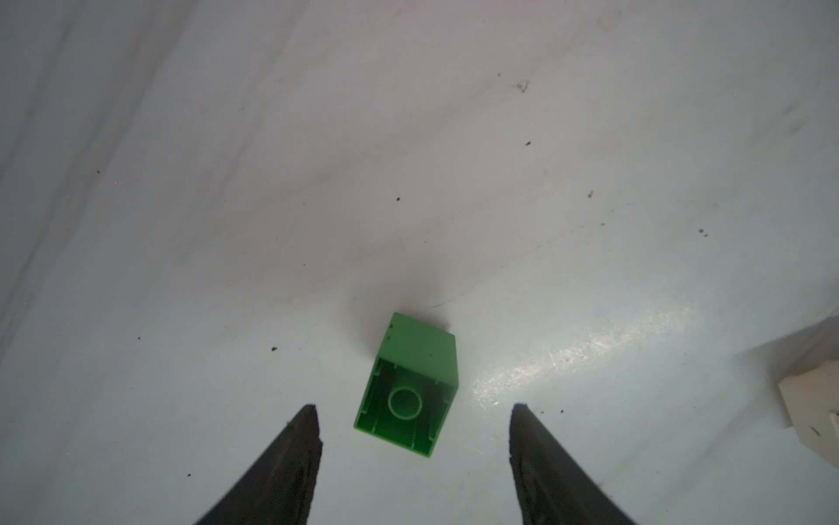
**What's the approach-axis offset to the lime green brick from the fingertips? Roughly is fine.**
Around 18 millimeters to go.

